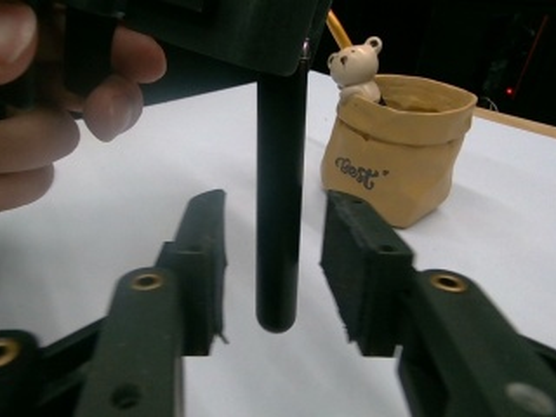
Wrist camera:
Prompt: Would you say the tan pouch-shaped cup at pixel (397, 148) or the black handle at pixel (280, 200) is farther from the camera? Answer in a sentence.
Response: Of the tan pouch-shaped cup at pixel (397, 148) and the black handle at pixel (280, 200), the more remote from the camera is the tan pouch-shaped cup.

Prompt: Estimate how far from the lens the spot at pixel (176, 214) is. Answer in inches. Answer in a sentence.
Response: Along the camera's viewing axis, the spot at pixel (176, 214) is 10.1in out.

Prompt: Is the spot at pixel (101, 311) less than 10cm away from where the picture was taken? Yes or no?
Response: no

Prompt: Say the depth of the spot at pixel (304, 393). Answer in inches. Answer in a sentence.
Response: In camera coordinates, the spot at pixel (304, 393) has a depth of 6.1in.

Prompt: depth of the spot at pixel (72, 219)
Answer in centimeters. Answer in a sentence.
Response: From the lens, the spot at pixel (72, 219) is about 24.6cm away.

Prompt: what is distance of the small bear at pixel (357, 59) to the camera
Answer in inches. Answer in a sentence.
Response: The small bear at pixel (357, 59) has a depth from the camera of 8.8in.

